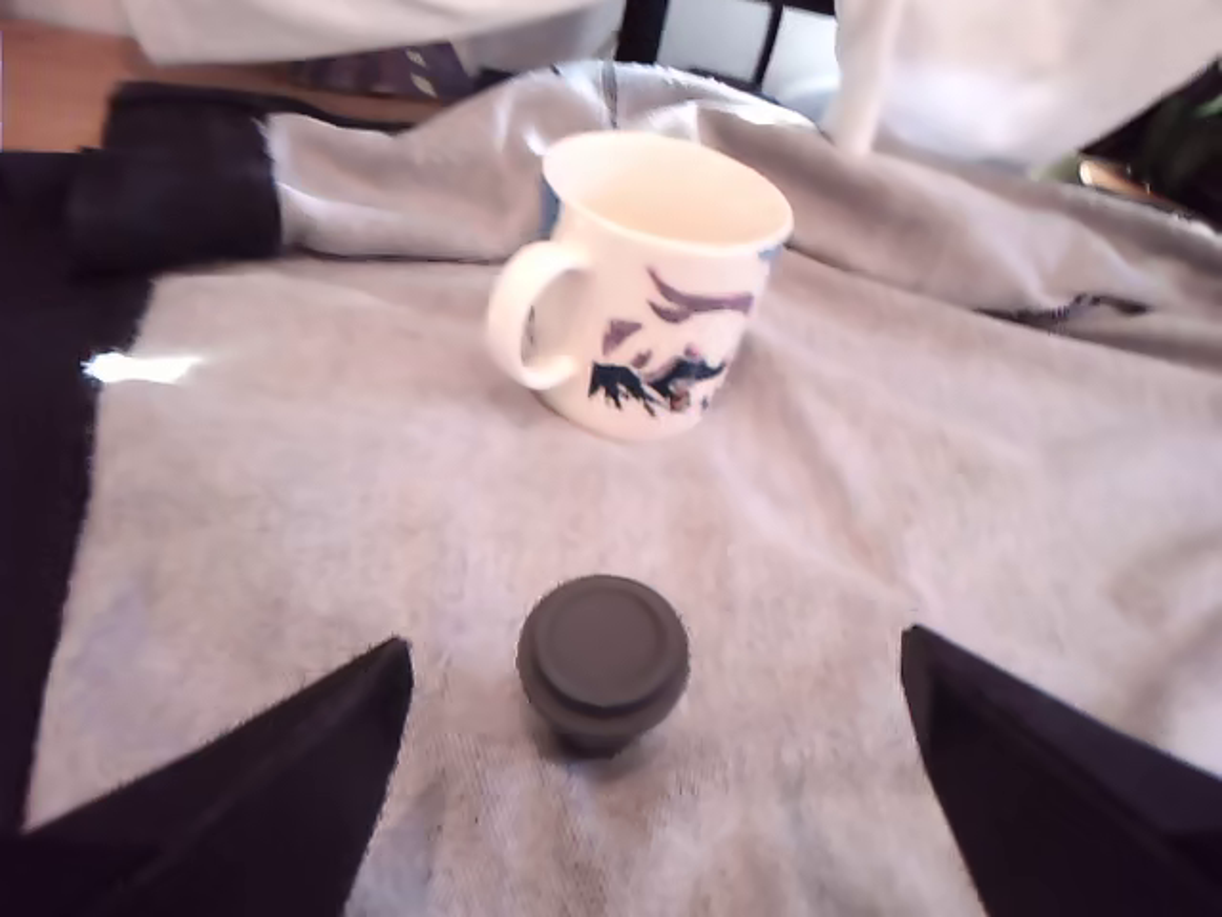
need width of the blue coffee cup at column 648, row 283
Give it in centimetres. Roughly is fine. 7 centimetres.
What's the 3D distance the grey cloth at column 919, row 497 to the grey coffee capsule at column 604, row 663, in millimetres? 166 millimetres.
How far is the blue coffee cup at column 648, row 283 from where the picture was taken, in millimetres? 255 millimetres.
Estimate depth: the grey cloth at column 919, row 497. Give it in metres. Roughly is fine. 0.30 metres.
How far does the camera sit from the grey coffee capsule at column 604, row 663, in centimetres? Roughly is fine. 18 centimetres.
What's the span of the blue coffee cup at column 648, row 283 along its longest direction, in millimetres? 104 millimetres.
